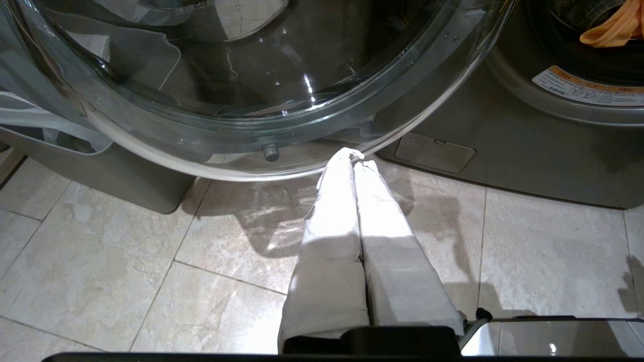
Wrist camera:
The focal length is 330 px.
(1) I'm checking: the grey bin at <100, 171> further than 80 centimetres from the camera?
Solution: No
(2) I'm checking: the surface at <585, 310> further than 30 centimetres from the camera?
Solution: Yes
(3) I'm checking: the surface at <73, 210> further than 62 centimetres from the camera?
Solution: Yes
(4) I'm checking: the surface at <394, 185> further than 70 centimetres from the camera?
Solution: Yes
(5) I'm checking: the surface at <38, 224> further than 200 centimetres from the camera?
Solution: No
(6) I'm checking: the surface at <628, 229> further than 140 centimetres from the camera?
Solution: No
